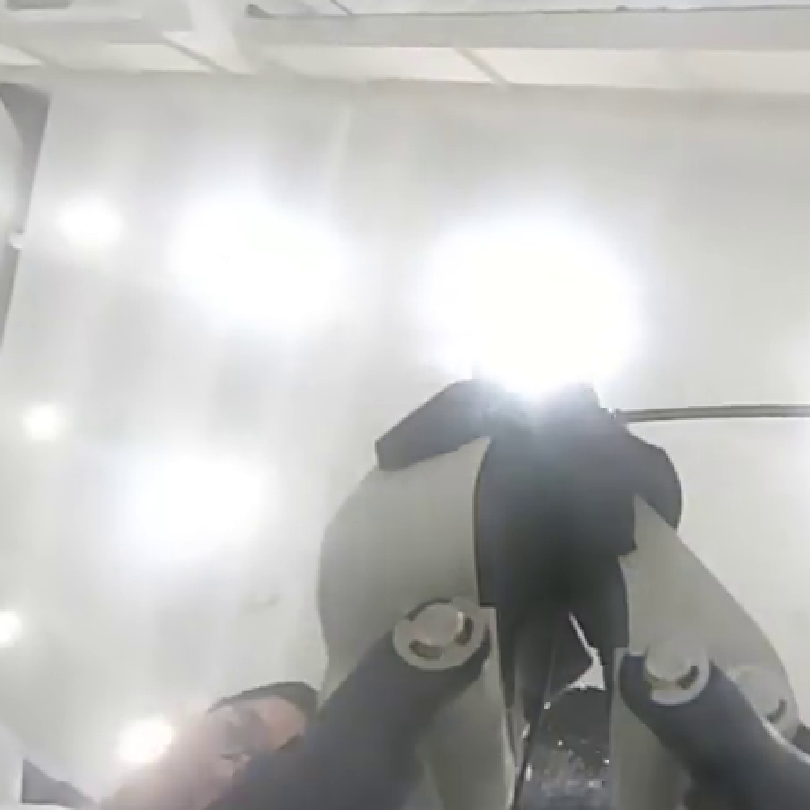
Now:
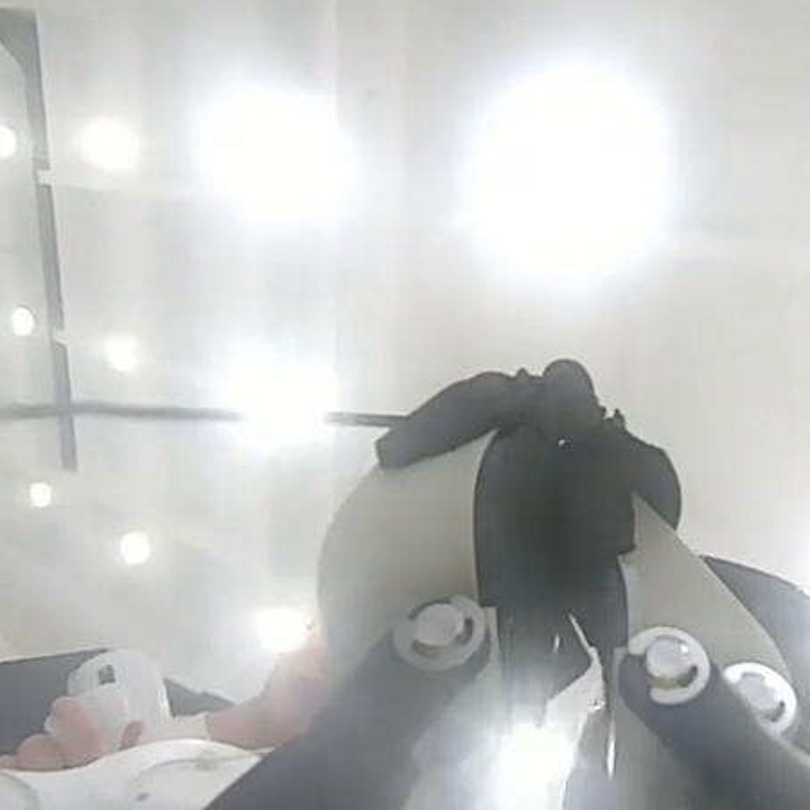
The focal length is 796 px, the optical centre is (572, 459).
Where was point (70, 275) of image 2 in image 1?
[14, 338]
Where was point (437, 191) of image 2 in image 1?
[405, 322]
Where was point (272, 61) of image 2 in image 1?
[271, 180]
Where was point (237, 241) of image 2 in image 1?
[197, 334]
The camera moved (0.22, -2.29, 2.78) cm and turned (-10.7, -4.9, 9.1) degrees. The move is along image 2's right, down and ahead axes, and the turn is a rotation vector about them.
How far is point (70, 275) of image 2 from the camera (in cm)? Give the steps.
Same point in image 1: (14, 338)
Lens distortion: small
With the camera's turn undone = (14, 338) rotated by (10.7, 4.9, -9.1) degrees = (69, 276)
Parallax in x = 69 - 70 = -1 px, too small to triangulate
Depth ≈ 1035.9 cm
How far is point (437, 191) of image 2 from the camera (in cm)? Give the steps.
Same point in image 1: (405, 322)
Lens distortion: small
With the camera's turn undone = (405, 322) rotated by (10.7, 4.9, -9.1) degrees = (437, 190)
Parallax in y = 190 - 191 = -1 px, too small to triangulate
Depth ≈ 755.5 cm
